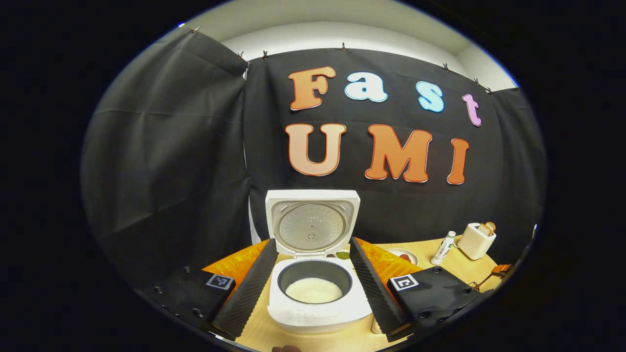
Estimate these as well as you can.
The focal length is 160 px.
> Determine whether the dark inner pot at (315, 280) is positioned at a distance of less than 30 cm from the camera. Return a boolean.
False
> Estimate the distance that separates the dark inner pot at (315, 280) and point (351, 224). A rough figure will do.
About 28 cm.
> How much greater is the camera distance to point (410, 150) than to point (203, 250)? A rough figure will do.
About 15 cm.
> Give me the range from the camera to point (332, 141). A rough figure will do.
About 79 cm.
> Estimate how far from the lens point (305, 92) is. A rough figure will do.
About 77 cm.
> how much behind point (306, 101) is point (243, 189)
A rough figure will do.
About 13 cm.
